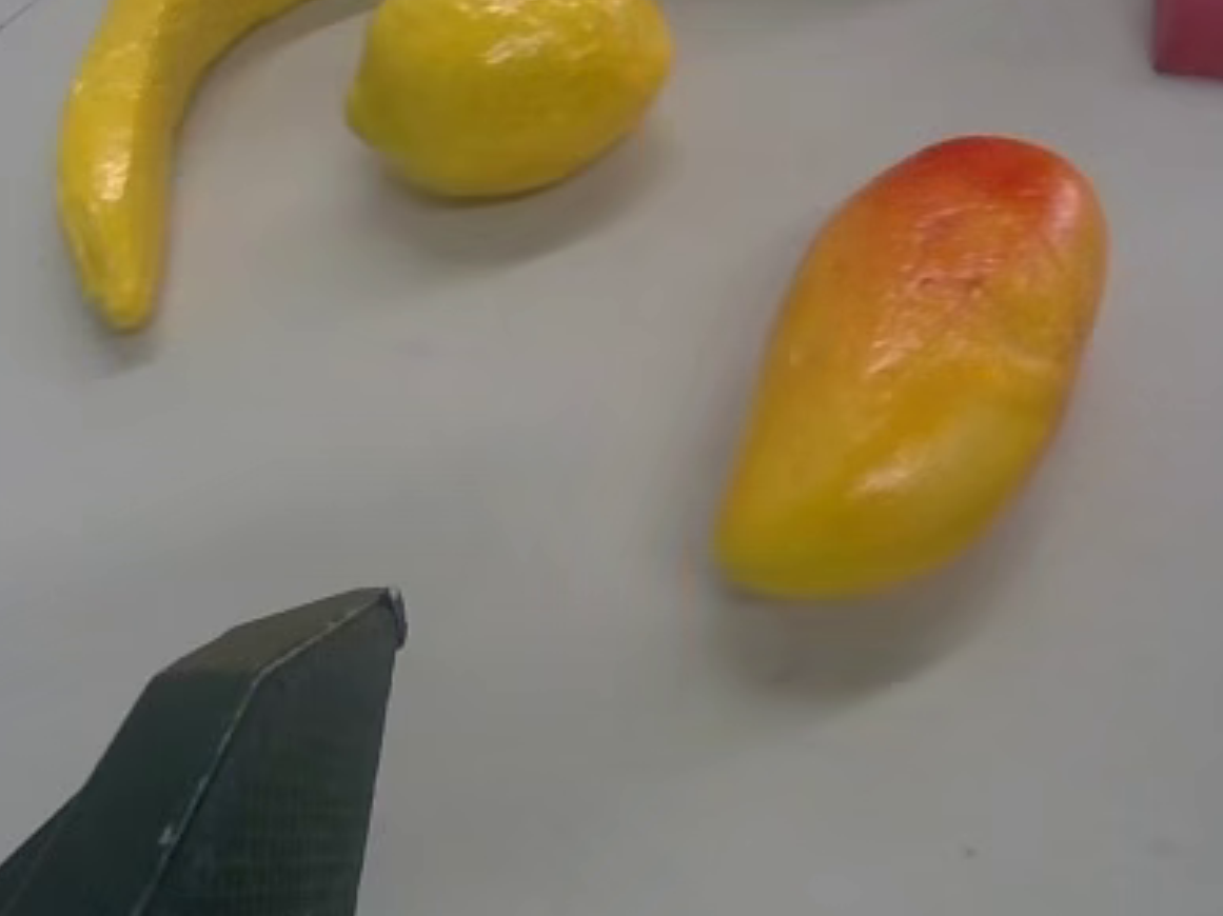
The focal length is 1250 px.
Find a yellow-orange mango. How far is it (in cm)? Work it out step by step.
Position in the image: (930, 333)
Endpoints: (774, 328), (1056, 422)
Size in the image = sqrt((1056 - 774)^2 + (422 - 328)^2) = 297 px
Actual size: about 5.3 cm
Depth = focal length * actual size / size in the image = 1250 * 5.3 / 297 = 22.3 cm
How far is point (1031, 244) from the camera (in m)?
0.222
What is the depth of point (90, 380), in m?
0.262
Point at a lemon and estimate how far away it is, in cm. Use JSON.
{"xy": [516, 55], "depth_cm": 26.6}
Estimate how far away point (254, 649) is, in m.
0.079
